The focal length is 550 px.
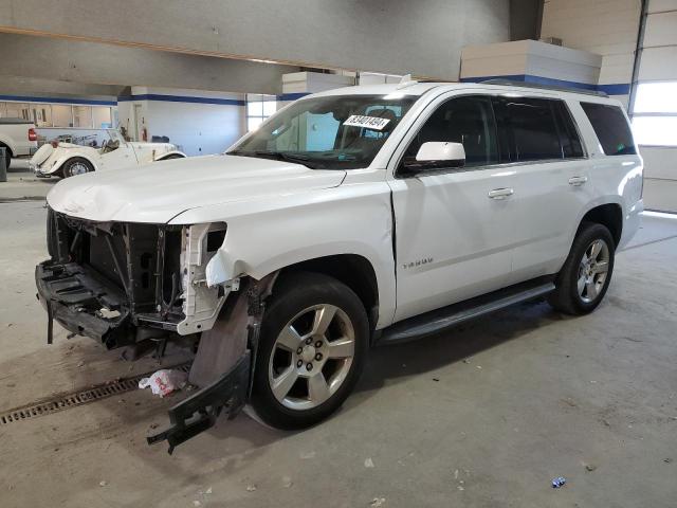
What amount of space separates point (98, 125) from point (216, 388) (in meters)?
31.4

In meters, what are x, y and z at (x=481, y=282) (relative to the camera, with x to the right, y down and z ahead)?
(0.94, 0.18, 3.59)

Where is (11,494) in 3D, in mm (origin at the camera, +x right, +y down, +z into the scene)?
(-1413, 1039, 2357)

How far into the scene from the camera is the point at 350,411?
309 cm

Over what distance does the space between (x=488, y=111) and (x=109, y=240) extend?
96.7 inches

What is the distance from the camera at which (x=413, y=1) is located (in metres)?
11.9

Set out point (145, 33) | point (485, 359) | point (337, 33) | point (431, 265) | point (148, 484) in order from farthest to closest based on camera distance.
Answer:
point (337, 33) → point (145, 33) → point (485, 359) → point (431, 265) → point (148, 484)

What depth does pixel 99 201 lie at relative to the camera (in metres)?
2.62

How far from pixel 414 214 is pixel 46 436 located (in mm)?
2254

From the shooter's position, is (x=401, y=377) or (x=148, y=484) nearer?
(x=148, y=484)

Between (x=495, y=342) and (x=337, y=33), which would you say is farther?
(x=337, y=33)

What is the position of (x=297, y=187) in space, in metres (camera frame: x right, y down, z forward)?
(-0.20, -0.33, 2.69)

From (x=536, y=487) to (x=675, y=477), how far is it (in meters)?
0.70

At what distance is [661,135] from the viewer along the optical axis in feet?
39.2

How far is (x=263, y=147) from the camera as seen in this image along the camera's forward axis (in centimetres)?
374

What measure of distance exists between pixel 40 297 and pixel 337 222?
177cm

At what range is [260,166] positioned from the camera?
3.01m

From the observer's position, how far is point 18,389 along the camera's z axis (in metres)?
3.28

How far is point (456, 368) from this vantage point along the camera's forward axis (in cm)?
368

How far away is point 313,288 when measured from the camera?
8.87 feet

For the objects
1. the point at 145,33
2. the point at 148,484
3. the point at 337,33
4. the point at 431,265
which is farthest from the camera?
the point at 337,33

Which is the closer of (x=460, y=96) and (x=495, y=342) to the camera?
(x=460, y=96)

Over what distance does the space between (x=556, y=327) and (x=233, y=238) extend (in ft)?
10.3
